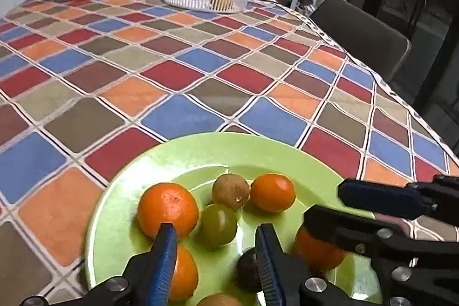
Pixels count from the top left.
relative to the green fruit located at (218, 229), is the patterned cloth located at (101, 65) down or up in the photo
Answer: up
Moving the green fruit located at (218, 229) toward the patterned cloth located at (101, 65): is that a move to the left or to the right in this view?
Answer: left
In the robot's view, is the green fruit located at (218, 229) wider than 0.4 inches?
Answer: yep
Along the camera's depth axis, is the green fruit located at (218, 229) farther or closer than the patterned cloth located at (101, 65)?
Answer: closer
